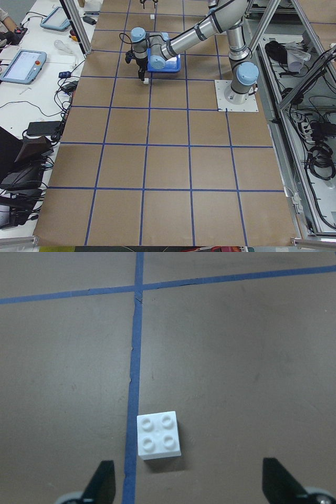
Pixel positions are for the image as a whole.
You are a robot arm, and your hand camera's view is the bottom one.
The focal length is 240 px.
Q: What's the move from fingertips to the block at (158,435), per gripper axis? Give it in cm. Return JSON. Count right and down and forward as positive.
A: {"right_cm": -2.0, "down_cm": -0.9, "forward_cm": 3.0}
